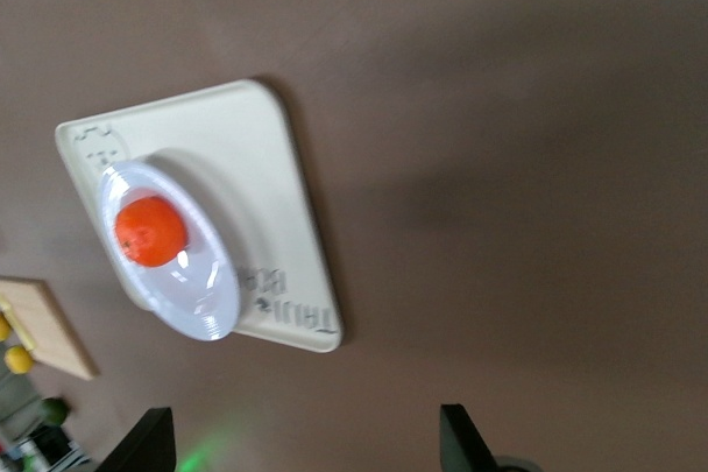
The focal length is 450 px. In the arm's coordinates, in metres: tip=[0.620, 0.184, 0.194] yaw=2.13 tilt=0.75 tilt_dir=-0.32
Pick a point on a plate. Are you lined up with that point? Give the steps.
Plate: pixel (191, 291)
Spot straight below the gripper: (489, 207)
Gap right in the picture ≈ -0.336 m
Gap up in the picture ≈ -0.210 m
Picture right, in the arm's axes = (cos(yaw), sin(yaw)) = (cos(2.13), sin(2.13)) = (-0.531, 0.848)
Picture up, in the arm's axes = (-sin(yaw), cos(yaw)) = (-0.848, -0.531)
Move = gap right · picture right + gap up · picture up = -0.336 · (-0.531, 0.848) + (-0.210) · (-0.848, -0.531) = (0.356, -0.173) m
Goal = tip + move = (0.620, 0.184) + (0.356, -0.173) = (0.976, 0.011) m
Distance to move = √(0.356² + (-0.173)²) = 0.396 m
Lined up (within 0.02 m)? 0.396 ≥ 0.02, so no
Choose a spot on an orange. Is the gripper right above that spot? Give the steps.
Orange: pixel (150, 229)
Spot straight below the gripper: (489, 207)
Gap right in the picture ≈ -0.312 m
Gap up in the picture ≈ -0.090 m
Picture right, in the arm's axes = (cos(yaw), sin(yaw)) = (cos(2.13), sin(2.13)) = (-0.531, 0.848)
Picture up, in the arm's axes = (-sin(yaw), cos(yaw)) = (-0.848, -0.531)
Move = gap right · picture right + gap up · picture up = -0.312 · (-0.531, 0.848) + (-0.090) · (-0.848, -0.531) = (0.242, -0.217) m
Goal = tip + move = (0.620, 0.184) + (0.242, -0.217) = (0.862, -0.033) m
Distance to move = √(0.242² + (-0.217)²) = 0.325 m
Lined up (within 0.02 m)? 0.325 ≥ 0.02, so no
